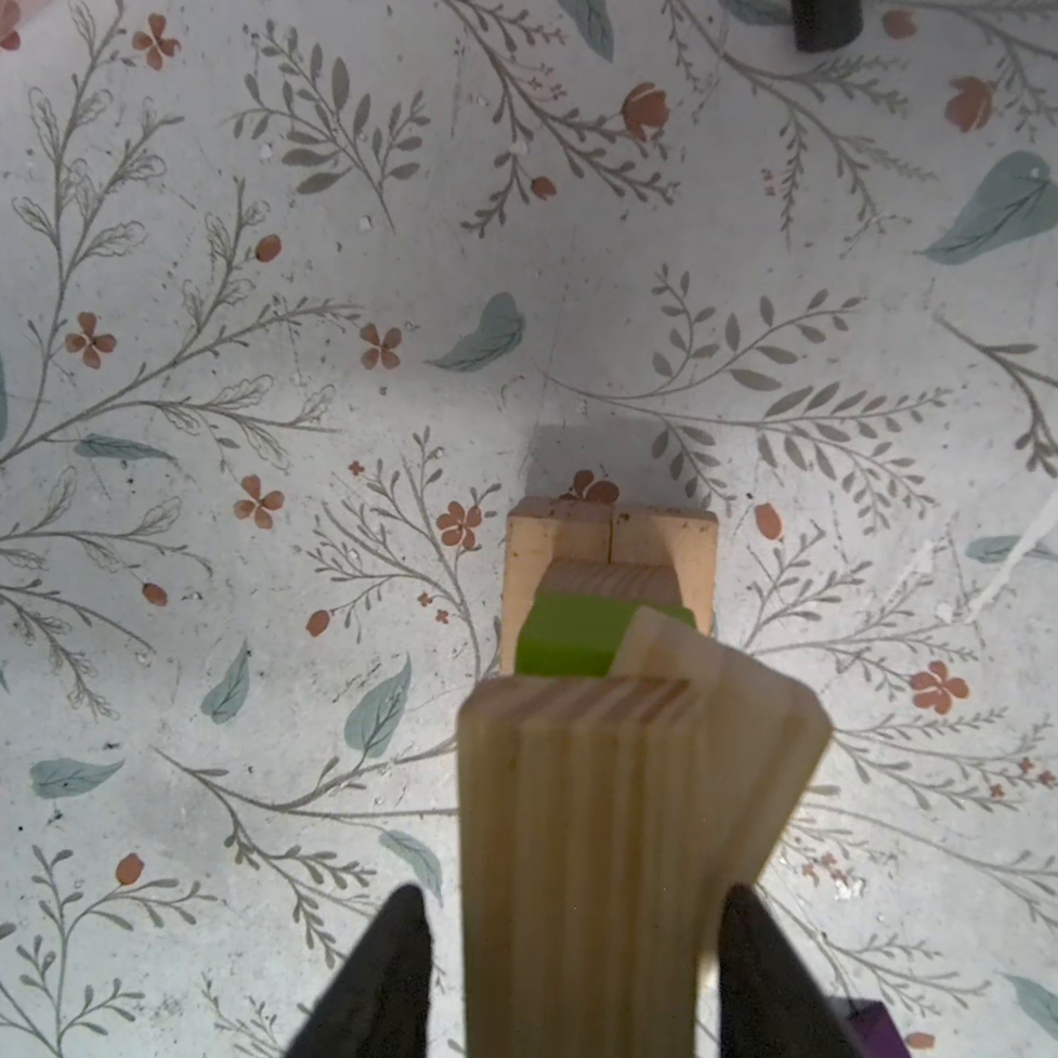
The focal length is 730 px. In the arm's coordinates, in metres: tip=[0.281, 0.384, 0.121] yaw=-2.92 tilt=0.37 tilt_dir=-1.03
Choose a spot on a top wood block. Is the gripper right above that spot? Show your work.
Top wood block: pixel (580, 798)
Going straight down, the gripper lands at: (566, 927)
Gap right in the image ≈ 0.003 m
Gap up in the image ≈ 0.022 m
Image right, in the arm's axes = (cos(yaw), sin(yaw)) = (cos(-2.92), sin(-2.92)) = (-0.976, -0.220)
Image up, in the arm's axes = (-sin(yaw), cos(yaw)) = (0.220, -0.976)
Move = gap right × image right + gap up × image up = 0.003 × (-0.976, -0.220) + 0.022 × (0.220, -0.976) = (0.002, -0.022) m
New position = tip + move = (0.281, 0.384) + (0.002, -0.022) = (0.283, 0.362) m
Length of the move = √(0.002² + (-0.022)²) = 0.022 m
Lined up (within 0.02 m)? 0.022 ≥ 0.02, so no
